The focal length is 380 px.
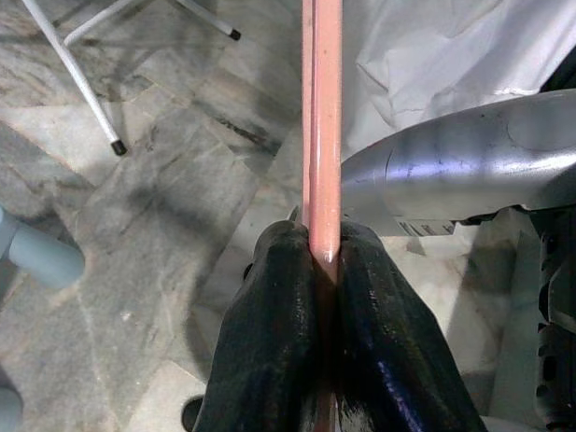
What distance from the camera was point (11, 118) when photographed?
857 mm

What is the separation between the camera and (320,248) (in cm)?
7.6

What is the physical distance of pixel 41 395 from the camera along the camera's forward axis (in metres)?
0.67

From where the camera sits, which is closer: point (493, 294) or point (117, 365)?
point (117, 365)

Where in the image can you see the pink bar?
(322,120)

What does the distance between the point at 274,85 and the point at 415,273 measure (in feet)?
2.05

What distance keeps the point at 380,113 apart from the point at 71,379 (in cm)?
77.4

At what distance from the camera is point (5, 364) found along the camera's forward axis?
67.5 cm

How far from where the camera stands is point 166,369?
2.376 feet

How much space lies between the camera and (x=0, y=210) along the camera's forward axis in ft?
1.67

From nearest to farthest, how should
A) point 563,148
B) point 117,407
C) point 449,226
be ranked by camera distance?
point 563,148, point 449,226, point 117,407

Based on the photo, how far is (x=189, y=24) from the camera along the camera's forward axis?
107.2 cm

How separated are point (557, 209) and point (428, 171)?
94 millimetres

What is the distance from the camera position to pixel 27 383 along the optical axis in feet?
2.20

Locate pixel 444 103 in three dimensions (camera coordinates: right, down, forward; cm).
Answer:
(26.7, -19.2, 64.5)

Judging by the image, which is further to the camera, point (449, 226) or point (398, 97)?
point (398, 97)

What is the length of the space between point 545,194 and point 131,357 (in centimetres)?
71.6

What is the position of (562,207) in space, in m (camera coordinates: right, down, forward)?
(0.192, -0.006, 0.266)
